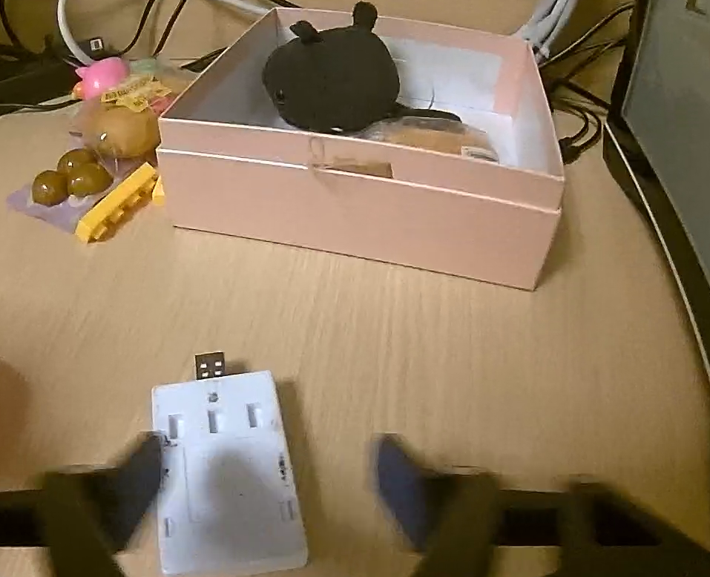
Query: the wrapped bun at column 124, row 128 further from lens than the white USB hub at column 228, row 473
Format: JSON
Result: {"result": true}
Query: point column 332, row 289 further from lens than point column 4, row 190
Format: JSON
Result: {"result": false}
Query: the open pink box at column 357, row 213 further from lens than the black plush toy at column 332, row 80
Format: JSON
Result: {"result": false}
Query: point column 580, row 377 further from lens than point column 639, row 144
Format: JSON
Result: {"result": false}
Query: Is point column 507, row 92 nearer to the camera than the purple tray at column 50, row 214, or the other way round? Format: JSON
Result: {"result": "purple tray at column 50, row 214"}
